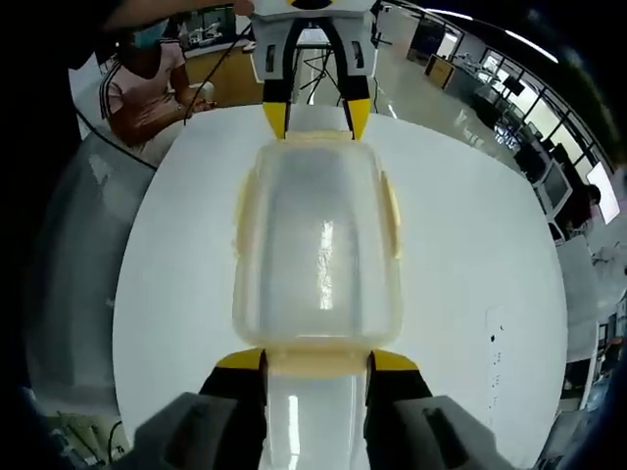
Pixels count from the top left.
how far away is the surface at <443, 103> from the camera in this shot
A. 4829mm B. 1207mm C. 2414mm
C
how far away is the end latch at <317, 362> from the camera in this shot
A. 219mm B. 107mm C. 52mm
B
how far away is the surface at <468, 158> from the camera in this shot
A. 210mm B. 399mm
B
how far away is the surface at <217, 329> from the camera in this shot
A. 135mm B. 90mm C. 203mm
C
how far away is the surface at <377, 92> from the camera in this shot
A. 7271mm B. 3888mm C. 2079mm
C
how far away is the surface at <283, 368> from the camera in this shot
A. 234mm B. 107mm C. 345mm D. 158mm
B
